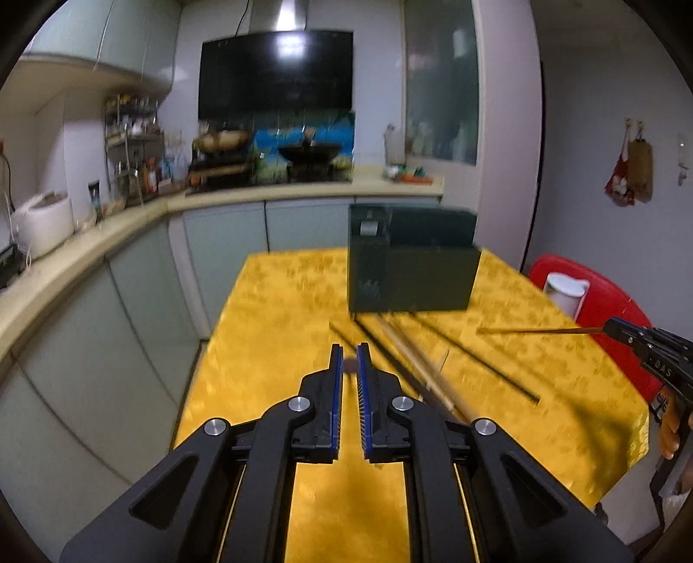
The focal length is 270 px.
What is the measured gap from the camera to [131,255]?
66.4 cm

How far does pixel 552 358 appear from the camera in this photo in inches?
12.33

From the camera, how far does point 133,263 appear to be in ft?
2.213

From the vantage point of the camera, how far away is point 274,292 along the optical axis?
0.485m

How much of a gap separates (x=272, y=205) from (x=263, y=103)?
66.7 centimetres

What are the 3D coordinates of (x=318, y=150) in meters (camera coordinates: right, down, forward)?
(-0.121, -0.600, 1.055)

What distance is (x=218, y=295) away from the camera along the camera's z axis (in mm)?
1137

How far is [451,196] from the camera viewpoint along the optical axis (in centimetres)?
100.3

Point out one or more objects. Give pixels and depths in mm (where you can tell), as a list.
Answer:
- thin stick (541, 331): 374 mm
- chopstick end-on (350, 366)

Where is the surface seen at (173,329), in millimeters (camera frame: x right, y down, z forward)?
(-734, 179, 958)

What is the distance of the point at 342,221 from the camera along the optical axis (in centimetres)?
107.5

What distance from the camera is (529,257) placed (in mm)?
2032

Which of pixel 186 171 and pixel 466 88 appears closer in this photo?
pixel 466 88

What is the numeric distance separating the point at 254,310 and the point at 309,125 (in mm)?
1314

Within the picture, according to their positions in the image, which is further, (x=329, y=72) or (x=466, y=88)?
(x=329, y=72)

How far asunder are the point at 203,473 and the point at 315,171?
1360mm

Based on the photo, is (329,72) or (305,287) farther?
(329,72)

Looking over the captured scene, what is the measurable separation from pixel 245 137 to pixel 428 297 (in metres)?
1.117
